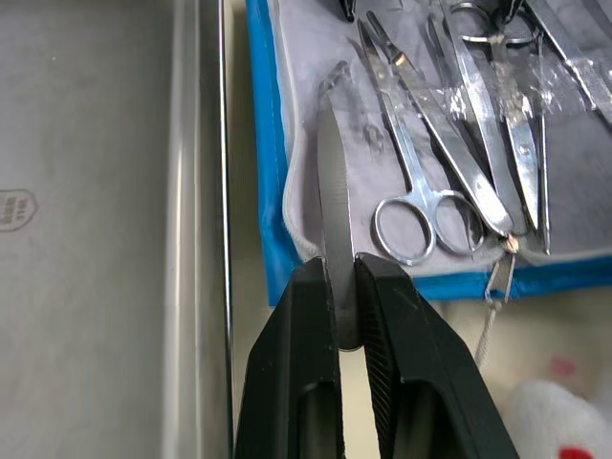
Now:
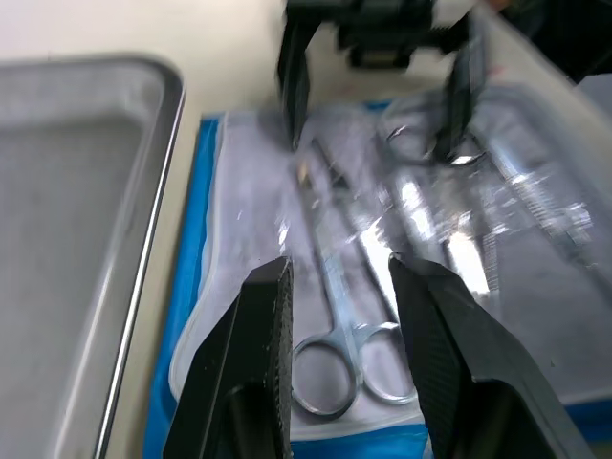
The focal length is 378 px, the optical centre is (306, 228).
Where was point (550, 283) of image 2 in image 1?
[591, 161]
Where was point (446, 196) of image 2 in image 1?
[503, 78]
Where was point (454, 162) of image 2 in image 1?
[510, 43]
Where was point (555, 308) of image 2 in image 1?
[593, 181]
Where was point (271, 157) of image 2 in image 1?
[329, 26]
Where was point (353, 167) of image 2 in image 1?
[414, 43]
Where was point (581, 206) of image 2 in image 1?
out of view
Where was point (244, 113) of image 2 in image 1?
out of view
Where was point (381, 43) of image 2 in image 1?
out of view
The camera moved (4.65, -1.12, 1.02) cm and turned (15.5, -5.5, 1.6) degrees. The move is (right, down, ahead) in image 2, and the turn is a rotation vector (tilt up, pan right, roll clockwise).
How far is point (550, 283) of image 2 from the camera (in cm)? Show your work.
Match in image 1: (591, 161)
Lens distortion: small
Without the rotation = (591, 161) rotated by (-15.5, 5.5, -1.6) degrees = (647, 254)
Disparity in x = 647 − 550 = 97 px
Pixels from centre = 647 − 306 = 341 px
Depth = (focal length × move right − pixels from centre × move ahead) / disparity = (378 × 4.65 − 341 × 1.02) / 97 = (1757.7 − 347.82) / 97 = 1409.88 / 97 = 14.5 cm
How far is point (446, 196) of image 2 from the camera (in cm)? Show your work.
Match in image 1: (503, 78)
Lens distortion: small
Without the rotation = (503, 78) rotated by (-15.5, 5.5, -1.6) degrees = (533, 177)
Disparity in x = 533 − 446 = 87 px
Pixels from centre = 533 − 306 = 227 px
Depth = (focal length × move right − pixels from centre × move ahead) / disparity = (378 × 4.65 − 227 × 1.02) / 87 = (1757.7 − 231.54) / 87 = 1526.16 / 87 = 17.5 cm
